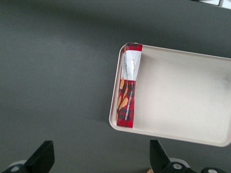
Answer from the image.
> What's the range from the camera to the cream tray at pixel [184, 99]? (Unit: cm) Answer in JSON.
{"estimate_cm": 50.5}
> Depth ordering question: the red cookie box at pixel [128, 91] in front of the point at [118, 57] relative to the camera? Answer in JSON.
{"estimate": true}
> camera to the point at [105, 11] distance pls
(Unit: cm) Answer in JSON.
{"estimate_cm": 50.3}
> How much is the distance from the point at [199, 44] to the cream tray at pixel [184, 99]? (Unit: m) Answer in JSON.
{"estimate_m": 0.171}
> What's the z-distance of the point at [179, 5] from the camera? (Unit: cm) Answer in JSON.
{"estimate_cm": 49.7}
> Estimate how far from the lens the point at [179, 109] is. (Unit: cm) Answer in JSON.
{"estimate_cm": 50.7}
